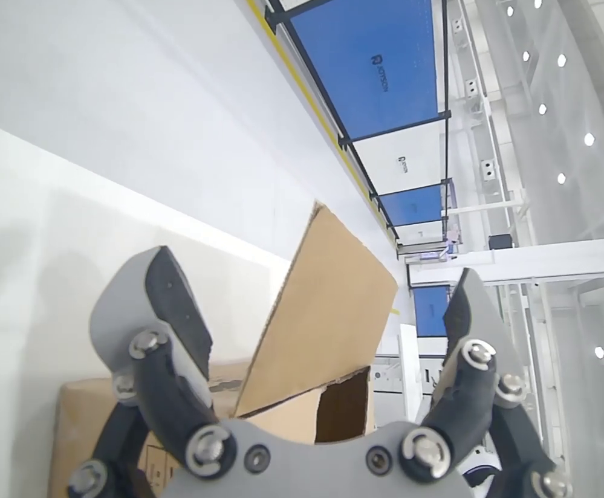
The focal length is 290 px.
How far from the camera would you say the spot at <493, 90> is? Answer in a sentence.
The camera sees the spot at <493, 90> at a depth of 5.37 meters.
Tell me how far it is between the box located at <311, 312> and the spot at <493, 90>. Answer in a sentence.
In the real scene, the box located at <311, 312> and the spot at <493, 90> are separated by 7.12 meters, point to point.
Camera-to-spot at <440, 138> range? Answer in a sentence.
Looking through the camera, the spot at <440, 138> is about 3.06 meters away.
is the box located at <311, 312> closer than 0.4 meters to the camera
yep
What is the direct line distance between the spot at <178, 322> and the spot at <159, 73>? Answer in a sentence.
A string stretched from the spot at <178, 322> to the spot at <159, 73> would measure 1.33 meters.
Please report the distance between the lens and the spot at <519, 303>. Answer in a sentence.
The range from the camera to the spot at <519, 303> is 5.79 meters.
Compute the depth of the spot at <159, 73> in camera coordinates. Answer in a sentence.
The estimated depth of the spot at <159, 73> from the camera is 1.11 meters.
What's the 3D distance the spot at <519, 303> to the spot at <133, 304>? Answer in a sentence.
In the real scene, the spot at <519, 303> and the spot at <133, 304> are separated by 7.46 meters, point to point.
